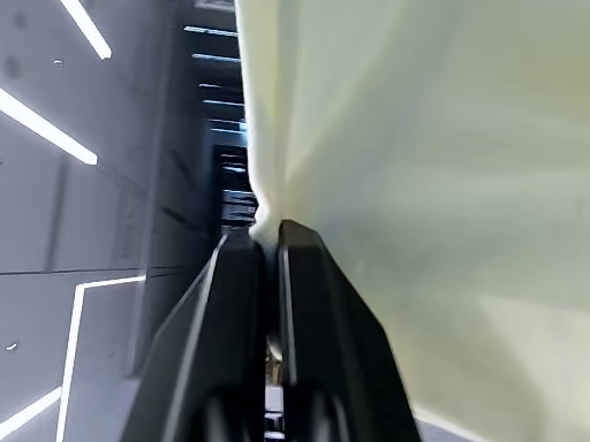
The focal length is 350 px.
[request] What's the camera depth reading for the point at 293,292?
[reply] 2.6 inches
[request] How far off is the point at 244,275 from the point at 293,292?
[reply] 0.4 inches
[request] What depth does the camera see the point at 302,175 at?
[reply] 3.8 inches
